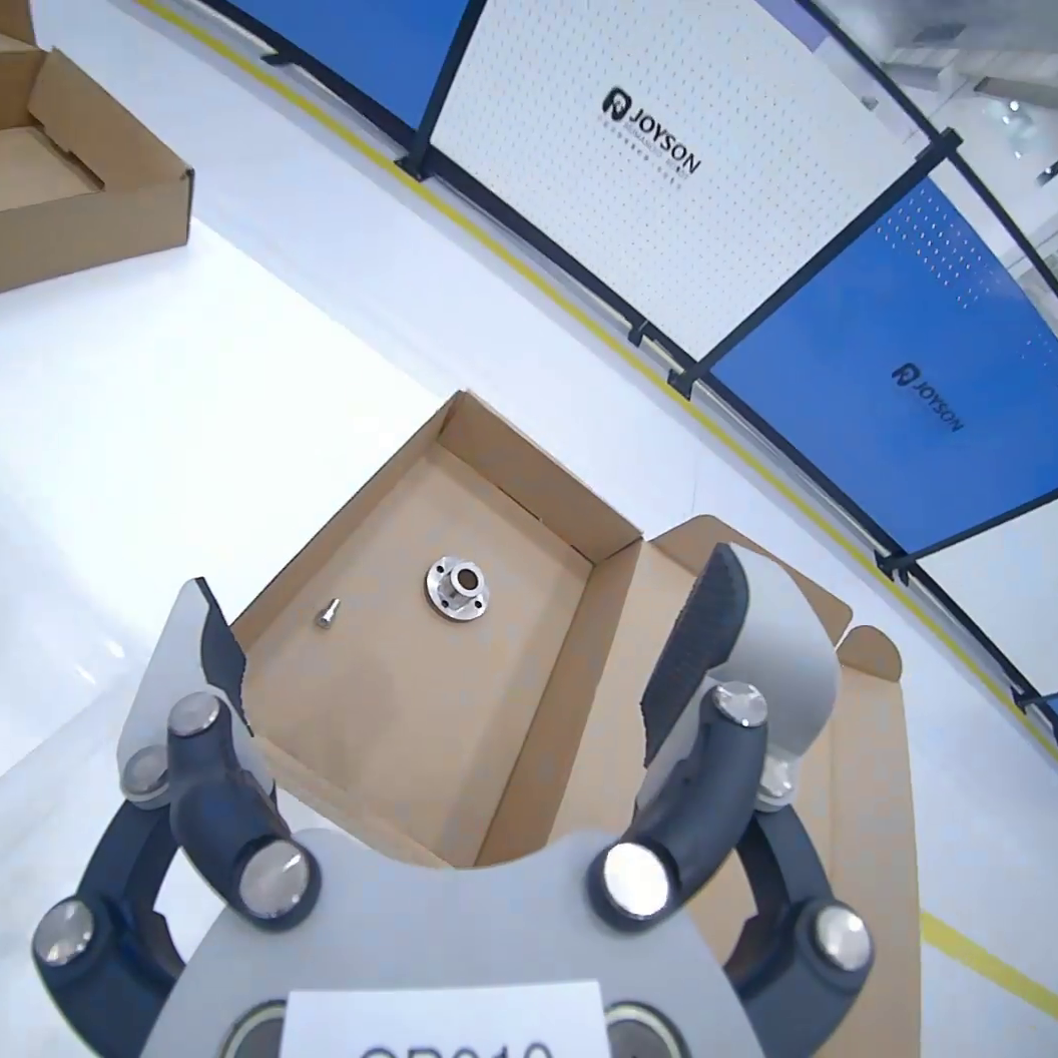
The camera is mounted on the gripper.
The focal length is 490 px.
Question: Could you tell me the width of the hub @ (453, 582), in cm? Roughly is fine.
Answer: My estimate is 5 cm.

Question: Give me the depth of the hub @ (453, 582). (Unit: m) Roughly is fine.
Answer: I'd estimate 0.36 m.

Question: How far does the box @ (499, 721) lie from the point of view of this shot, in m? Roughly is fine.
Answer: 0.35 m from the camera.

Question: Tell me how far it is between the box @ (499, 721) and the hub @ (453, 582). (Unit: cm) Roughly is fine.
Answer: 10 cm

